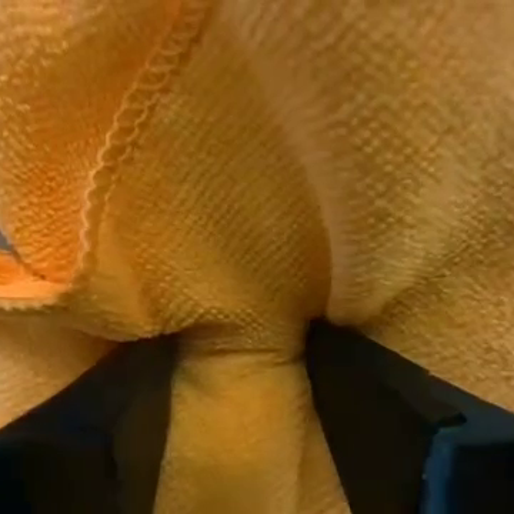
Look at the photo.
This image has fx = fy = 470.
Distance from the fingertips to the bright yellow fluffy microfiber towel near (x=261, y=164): 45 millimeters.
